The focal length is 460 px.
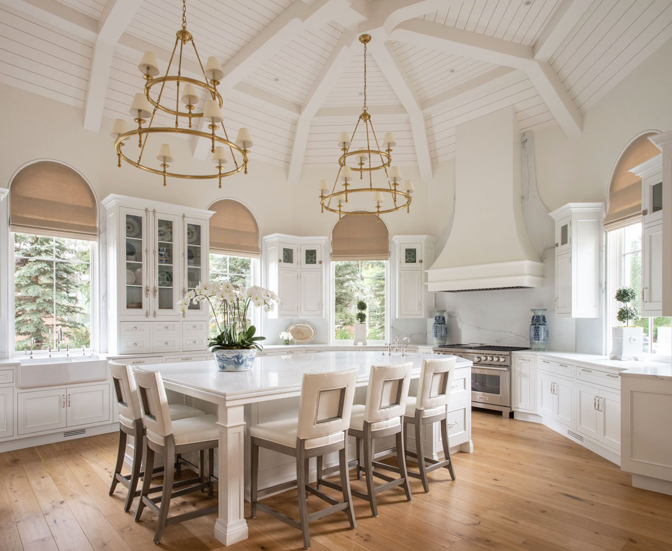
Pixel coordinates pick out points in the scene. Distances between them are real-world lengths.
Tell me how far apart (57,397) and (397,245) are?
477 centimetres

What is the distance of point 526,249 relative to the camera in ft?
19.1

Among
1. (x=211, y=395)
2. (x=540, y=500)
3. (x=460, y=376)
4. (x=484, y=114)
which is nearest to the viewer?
(x=211, y=395)

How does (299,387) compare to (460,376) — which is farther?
(460,376)

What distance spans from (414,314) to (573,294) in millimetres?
2328

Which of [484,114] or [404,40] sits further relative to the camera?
[484,114]

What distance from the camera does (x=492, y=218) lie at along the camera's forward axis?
6.18m

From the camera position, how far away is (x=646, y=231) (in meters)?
3.84

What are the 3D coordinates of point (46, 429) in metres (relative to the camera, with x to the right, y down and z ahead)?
(-2.90, 1.53, 4.58)

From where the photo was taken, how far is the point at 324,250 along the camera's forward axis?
288 inches

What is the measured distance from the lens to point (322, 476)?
144 inches

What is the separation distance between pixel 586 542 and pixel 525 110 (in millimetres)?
5115

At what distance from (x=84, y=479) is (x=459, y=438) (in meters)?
3.20

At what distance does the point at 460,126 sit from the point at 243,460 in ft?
17.7

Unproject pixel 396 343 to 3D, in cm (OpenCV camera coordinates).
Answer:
(58, 65, 445)

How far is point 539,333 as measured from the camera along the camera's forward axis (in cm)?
587

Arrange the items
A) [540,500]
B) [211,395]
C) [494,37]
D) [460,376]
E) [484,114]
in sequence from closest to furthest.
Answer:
[211,395] → [540,500] → [460,376] → [494,37] → [484,114]

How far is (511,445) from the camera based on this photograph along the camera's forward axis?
4607mm

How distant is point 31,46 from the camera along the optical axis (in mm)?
4809

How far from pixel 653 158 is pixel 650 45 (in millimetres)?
1501

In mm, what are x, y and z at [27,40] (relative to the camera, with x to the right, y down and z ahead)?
(-3214, -2444, 4738)

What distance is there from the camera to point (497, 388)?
5.84m

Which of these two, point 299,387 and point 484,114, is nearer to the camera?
point 299,387
